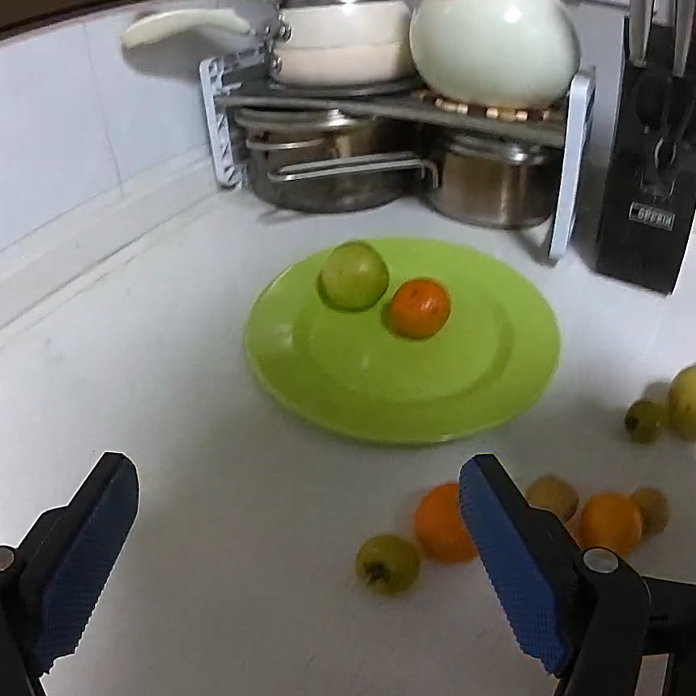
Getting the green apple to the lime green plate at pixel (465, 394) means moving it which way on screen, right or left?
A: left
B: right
B
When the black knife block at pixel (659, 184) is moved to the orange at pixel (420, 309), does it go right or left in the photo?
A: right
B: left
B
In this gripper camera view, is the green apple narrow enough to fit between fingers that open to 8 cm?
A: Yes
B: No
A
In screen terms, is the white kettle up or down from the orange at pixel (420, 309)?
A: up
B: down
A
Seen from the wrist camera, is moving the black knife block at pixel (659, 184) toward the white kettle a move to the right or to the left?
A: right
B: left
B
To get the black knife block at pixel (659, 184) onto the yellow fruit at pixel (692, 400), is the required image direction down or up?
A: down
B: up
A
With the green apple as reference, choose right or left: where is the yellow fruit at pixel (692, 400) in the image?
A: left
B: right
B
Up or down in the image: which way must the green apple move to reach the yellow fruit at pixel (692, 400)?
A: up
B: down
B
